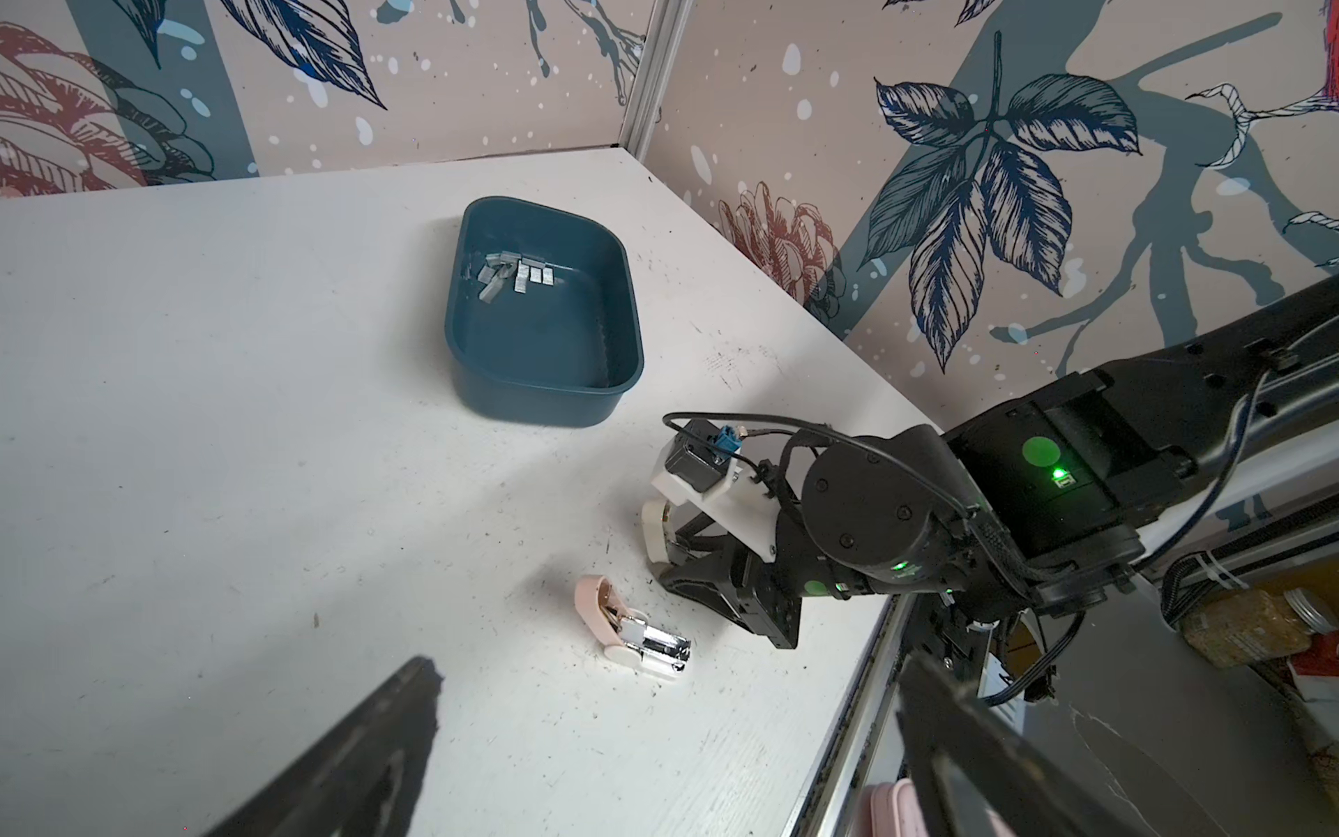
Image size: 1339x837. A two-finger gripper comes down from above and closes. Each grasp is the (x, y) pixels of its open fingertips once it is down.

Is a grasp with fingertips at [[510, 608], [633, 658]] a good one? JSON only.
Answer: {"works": false, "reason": "slips"}

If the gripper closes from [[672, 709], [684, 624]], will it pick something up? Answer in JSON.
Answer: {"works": false, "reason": "off_balance"}

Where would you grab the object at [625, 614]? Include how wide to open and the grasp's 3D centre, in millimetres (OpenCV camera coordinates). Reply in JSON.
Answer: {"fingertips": [[552, 603], [631, 591]], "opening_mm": 54, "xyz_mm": [-48, 117, 312]}

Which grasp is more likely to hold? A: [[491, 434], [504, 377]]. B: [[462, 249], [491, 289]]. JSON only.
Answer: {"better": "A", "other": "too_narrow"}

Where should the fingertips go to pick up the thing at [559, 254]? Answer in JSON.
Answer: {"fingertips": [[415, 322], [487, 310]]}

